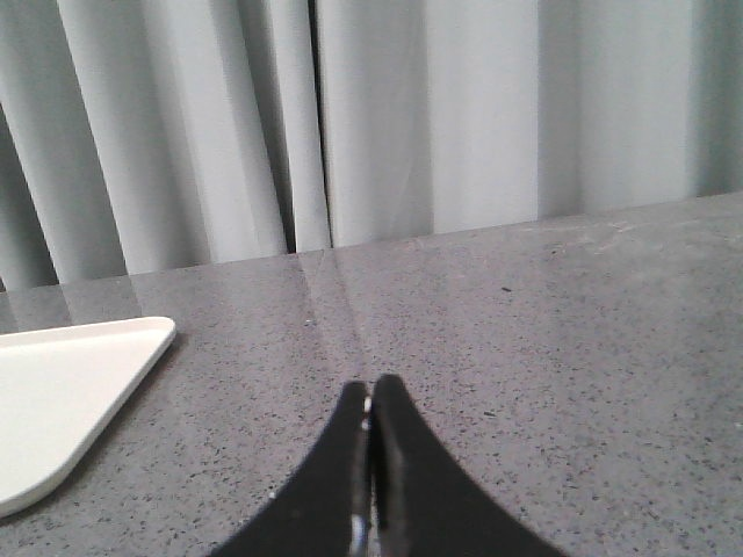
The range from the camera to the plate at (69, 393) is 394 millimeters.
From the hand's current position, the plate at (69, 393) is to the left.
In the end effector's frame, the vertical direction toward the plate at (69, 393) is down.
